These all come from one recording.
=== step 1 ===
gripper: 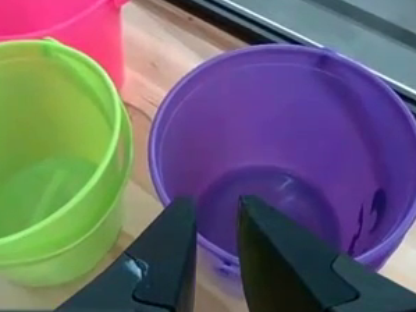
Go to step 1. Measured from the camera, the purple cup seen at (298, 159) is 0.353 m away.
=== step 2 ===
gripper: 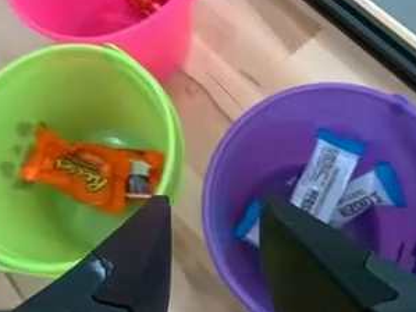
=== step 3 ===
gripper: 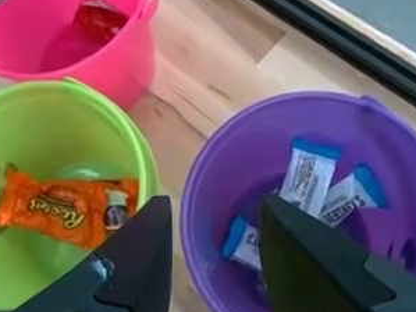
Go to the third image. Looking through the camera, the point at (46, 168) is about 0.365 m away.
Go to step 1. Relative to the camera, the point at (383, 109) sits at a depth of 0.273 m.
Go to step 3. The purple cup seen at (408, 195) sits 0.283 m from the camera.
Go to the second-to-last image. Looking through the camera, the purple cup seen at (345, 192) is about 0.329 m away.
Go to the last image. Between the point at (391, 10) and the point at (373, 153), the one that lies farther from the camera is the point at (391, 10).
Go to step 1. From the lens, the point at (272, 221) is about 0.091 m away.
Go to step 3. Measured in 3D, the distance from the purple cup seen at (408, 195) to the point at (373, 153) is 0.032 m.
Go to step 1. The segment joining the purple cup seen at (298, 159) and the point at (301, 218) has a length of 0.044 m.
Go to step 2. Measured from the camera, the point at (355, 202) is 0.327 m away.
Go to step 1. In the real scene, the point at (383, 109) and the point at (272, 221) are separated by 0.207 m, point to point.
